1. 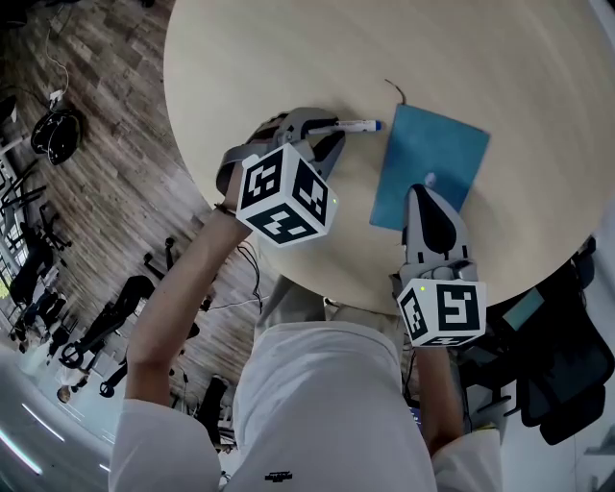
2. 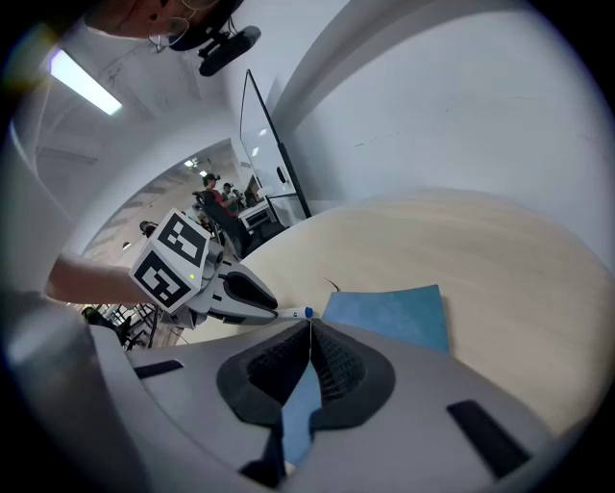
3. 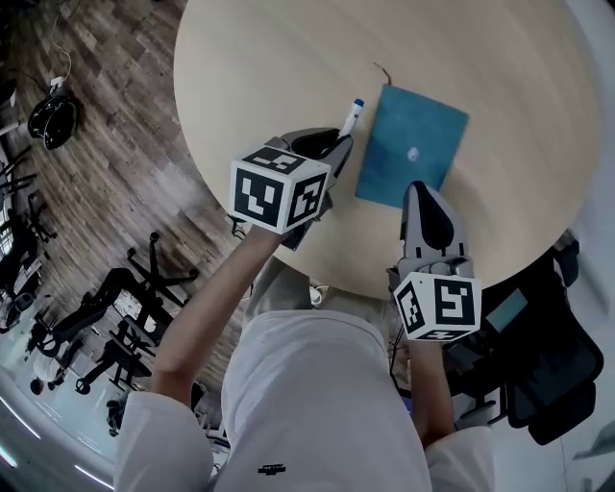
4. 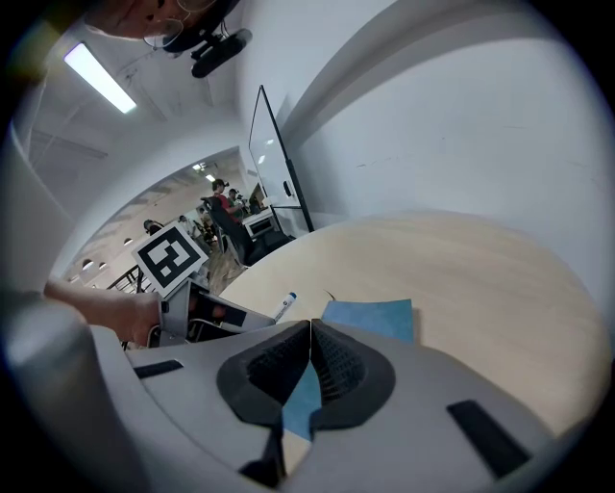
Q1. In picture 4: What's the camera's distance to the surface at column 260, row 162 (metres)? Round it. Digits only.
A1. 1.5

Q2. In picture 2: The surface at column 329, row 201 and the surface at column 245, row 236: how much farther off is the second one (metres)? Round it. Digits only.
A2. 0.2

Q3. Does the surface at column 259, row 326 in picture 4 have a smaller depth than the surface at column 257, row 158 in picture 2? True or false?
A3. True.

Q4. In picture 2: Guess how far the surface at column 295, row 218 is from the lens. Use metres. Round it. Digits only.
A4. 2.5

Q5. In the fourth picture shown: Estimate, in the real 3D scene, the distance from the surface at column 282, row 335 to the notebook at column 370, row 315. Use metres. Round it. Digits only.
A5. 0.2

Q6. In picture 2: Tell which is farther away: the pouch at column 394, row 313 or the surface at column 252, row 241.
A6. surface at column 252, row 241

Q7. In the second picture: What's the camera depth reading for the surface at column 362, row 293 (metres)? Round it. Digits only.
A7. 0.2

